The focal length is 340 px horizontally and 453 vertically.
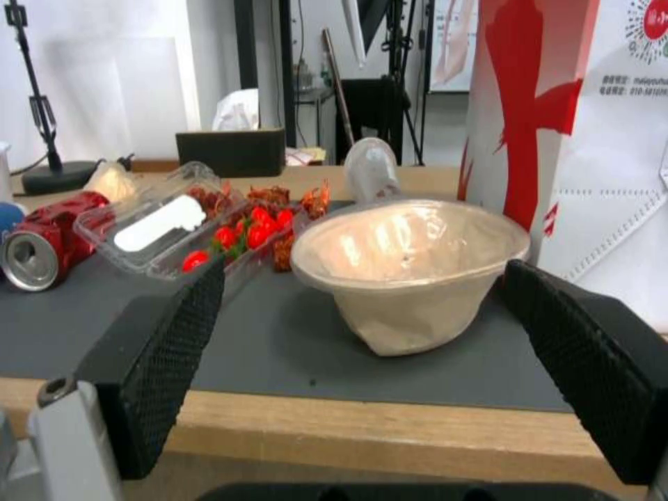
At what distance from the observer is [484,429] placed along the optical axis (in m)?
0.226

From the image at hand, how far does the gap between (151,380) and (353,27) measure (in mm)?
1306

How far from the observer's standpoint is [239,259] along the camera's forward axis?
396 millimetres

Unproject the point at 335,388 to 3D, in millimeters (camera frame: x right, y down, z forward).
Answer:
(0, 79, 257)

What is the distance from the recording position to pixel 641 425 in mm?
69

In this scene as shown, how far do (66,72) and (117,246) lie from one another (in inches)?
28.11

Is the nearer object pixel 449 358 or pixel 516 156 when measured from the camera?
pixel 449 358

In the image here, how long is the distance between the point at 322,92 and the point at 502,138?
1762 mm

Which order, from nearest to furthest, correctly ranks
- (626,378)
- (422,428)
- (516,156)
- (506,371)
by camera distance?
(626,378)
(422,428)
(506,371)
(516,156)

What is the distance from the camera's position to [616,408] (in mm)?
75

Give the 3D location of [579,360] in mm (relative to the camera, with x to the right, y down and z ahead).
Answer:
(62, 21, 85)

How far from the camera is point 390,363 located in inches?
10.94

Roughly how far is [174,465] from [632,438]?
0.270m

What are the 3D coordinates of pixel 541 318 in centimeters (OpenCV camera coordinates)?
(6.2, 1.5, 10.0)

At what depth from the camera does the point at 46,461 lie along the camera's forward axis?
0.186ft

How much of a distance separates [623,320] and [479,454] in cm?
16.0

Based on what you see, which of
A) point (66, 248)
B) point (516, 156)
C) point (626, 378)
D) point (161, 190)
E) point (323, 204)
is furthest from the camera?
point (323, 204)

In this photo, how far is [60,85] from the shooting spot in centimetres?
85.8

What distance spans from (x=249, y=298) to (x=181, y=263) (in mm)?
94

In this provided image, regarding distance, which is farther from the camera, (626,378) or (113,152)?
(113,152)

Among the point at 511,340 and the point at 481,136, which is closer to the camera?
the point at 511,340

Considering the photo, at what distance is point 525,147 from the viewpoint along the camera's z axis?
0.307 metres

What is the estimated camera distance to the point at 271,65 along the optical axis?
120.8cm
